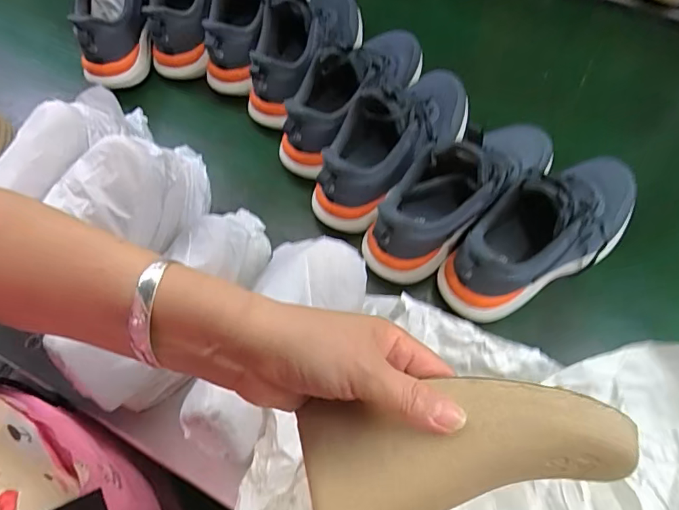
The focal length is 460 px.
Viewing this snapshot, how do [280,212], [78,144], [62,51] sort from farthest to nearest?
[62,51] > [280,212] > [78,144]

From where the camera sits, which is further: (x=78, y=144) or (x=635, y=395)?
(x=78, y=144)

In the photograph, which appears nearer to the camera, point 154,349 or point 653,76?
point 154,349

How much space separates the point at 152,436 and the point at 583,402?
421 mm

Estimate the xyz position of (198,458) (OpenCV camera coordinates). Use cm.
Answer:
(-14.5, 20.9, 47.6)

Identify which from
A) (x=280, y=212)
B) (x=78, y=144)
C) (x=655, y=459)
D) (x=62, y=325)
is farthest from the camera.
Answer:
(x=280, y=212)

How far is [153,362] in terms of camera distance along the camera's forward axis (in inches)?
10.03

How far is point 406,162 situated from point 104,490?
447 millimetres

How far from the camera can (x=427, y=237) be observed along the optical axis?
0.527 m

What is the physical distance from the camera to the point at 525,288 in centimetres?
53.9

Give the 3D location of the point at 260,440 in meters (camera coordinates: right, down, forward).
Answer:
(-0.067, 0.158, 0.395)

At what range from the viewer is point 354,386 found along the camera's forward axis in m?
0.224

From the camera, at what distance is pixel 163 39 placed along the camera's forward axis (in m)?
0.742

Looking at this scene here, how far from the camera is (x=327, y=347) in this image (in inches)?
8.89

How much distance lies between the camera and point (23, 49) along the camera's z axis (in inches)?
38.59

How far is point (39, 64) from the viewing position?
0.996 meters

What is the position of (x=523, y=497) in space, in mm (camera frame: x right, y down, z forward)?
(151, 199, 380)

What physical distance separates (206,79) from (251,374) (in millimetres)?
647

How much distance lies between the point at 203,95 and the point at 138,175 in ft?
1.051

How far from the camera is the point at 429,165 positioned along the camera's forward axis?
54.4cm

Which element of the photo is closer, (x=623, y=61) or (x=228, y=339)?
(x=228, y=339)

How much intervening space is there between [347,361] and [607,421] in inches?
5.54

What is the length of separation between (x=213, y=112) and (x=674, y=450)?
2.368ft
